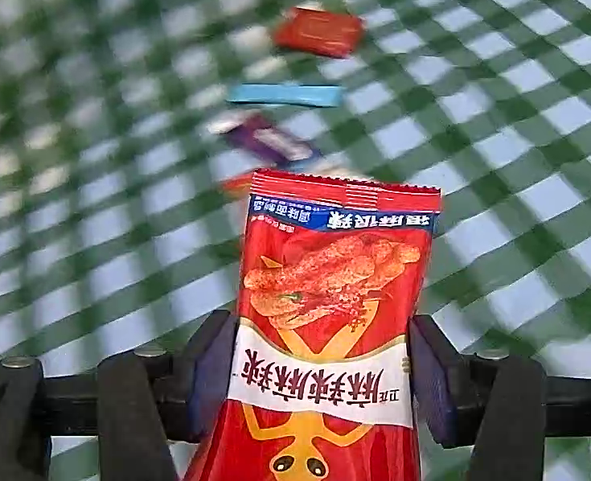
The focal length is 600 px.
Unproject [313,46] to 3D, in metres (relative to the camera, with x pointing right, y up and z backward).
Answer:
(0.016, 0.181, -0.543)

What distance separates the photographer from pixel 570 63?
430mm

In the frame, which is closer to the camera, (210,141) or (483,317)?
(483,317)

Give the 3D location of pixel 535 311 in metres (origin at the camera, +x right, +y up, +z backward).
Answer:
(0.130, -0.041, -0.310)

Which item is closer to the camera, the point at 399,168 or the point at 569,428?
the point at 569,428

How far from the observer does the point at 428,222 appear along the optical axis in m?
0.171

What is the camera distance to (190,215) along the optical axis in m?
0.459

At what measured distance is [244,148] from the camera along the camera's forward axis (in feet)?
1.601

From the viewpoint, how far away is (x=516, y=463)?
6.6cm

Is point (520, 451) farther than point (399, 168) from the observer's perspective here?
No

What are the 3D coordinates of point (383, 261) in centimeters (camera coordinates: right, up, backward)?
(2.3, -0.6, -15.8)

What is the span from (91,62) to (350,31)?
0.262 metres

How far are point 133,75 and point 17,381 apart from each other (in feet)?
1.775

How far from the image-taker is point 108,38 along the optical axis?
56.0 centimetres

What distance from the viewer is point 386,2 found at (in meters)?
0.566

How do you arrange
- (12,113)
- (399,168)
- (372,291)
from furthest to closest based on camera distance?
(12,113) > (399,168) > (372,291)

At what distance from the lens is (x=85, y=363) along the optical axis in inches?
15.76

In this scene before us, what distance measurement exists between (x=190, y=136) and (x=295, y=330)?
1.359 feet

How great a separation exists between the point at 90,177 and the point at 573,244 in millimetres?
419

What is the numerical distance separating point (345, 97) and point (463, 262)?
0.655 ft

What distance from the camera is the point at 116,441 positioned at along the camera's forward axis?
0.072m

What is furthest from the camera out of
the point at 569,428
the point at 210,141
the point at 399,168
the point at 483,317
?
the point at 210,141

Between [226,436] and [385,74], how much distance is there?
1.378 feet
